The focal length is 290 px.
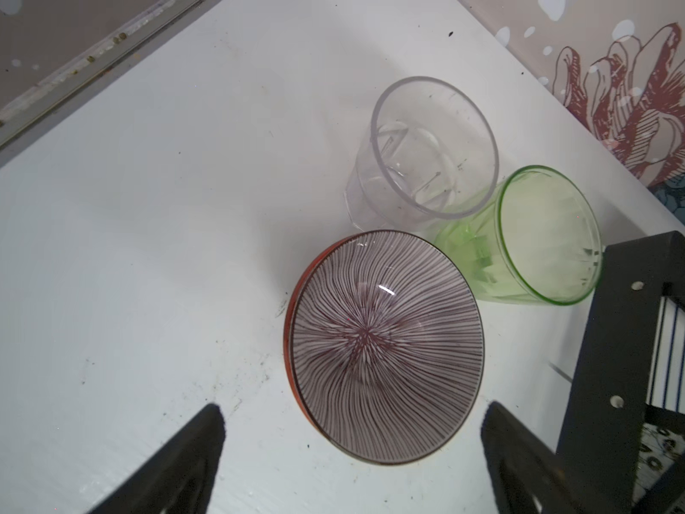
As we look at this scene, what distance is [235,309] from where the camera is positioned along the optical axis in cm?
20.2

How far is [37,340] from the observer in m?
0.172

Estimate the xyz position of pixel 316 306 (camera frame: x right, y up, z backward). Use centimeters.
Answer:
(-1.5, -2.7, -17.5)

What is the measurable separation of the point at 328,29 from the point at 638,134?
0.402 meters

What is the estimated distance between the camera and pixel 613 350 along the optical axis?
8.75 inches

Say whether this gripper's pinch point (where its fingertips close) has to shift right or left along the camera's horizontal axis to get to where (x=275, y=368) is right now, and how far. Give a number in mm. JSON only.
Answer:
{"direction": "left", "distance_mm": 48}

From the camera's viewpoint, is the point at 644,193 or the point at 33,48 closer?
the point at 33,48

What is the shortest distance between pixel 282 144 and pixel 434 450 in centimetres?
21.8

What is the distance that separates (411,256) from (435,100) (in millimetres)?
93

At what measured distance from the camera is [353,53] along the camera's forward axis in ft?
0.887

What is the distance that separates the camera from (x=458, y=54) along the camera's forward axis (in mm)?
309

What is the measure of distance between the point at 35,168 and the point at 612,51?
53.8 centimetres

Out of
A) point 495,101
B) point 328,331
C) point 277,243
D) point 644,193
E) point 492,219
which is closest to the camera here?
point 492,219

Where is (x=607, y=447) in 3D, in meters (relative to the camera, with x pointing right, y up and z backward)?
(0.181, -0.121, -0.194)

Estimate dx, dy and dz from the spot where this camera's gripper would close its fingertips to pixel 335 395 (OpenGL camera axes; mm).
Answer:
(-6, -26, -75)

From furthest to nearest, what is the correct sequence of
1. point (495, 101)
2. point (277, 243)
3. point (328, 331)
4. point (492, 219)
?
point (495, 101), point (277, 243), point (328, 331), point (492, 219)

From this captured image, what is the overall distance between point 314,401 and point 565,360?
0.252 m

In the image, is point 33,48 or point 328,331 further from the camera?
point 33,48

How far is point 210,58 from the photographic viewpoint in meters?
0.231

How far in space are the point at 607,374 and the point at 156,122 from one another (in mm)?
381

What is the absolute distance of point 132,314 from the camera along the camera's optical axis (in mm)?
186

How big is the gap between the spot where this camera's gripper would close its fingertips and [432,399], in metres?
0.094

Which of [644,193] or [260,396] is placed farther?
[644,193]

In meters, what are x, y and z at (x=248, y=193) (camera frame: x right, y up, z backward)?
(-0.070, 0.045, -0.219)

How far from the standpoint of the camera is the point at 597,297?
0.258 m

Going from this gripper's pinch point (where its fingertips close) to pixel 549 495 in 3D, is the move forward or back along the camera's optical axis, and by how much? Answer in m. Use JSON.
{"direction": "back", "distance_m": 0.033}

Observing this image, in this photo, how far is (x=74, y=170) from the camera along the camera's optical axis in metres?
0.192
